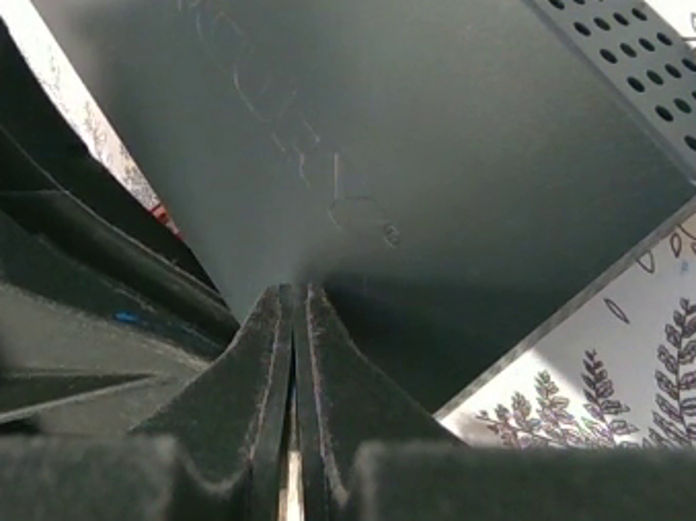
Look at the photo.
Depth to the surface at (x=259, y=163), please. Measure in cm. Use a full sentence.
The distance from the camera to the surface at (x=259, y=163) is 15.2cm.
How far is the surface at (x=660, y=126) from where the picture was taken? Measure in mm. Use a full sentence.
From the viewpoint of this photo, the surface at (x=660, y=126) is 98mm away.
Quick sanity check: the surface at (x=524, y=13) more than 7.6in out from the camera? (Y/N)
N.
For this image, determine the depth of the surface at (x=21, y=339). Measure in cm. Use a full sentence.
The surface at (x=21, y=339) appears at a camera distance of 17.1cm.
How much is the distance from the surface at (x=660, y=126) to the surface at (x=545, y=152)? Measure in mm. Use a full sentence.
Going straight from the surface at (x=660, y=126) to the surface at (x=545, y=152) covers 15mm.
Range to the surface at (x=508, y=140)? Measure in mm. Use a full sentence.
The surface at (x=508, y=140) appears at a camera distance of 111mm.
